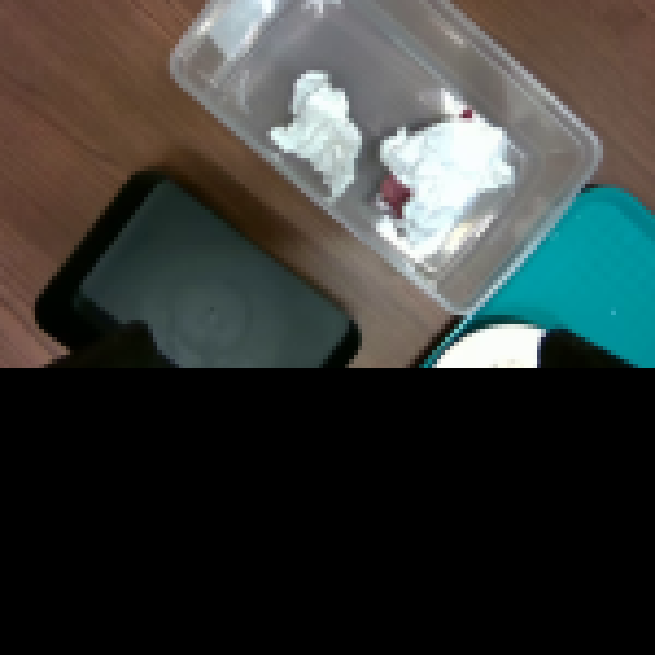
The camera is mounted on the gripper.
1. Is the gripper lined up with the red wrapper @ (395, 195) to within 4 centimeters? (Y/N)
N
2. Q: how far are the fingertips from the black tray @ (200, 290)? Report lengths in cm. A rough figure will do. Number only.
36
